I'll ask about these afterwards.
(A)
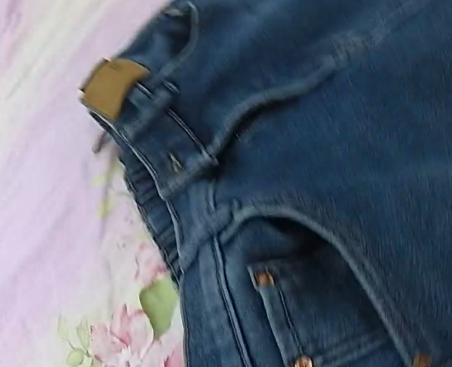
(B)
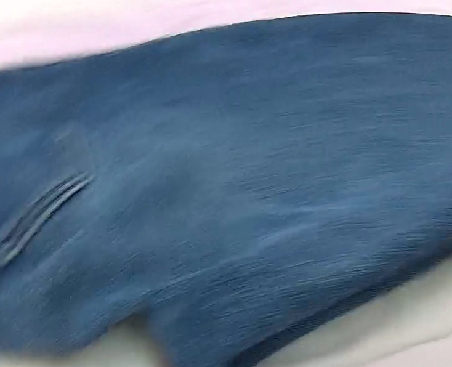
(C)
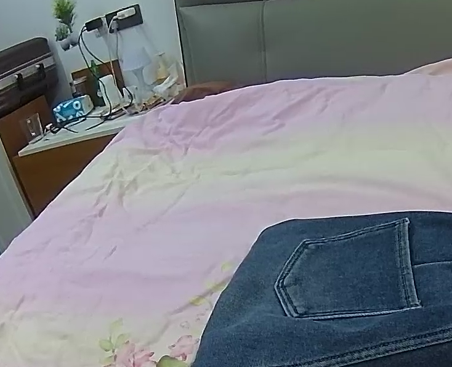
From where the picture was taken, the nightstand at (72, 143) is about 151.3 centimeters away.
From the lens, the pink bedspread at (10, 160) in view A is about 46.7 centimeters away.
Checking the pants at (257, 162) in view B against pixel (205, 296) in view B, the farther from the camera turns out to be the pants at (257, 162) in view B.
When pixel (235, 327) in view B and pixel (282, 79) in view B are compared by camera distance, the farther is pixel (282, 79) in view B.
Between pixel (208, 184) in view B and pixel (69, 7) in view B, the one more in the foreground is pixel (208, 184) in view B.
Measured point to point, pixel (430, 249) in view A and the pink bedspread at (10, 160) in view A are 44.1 centimeters apart.
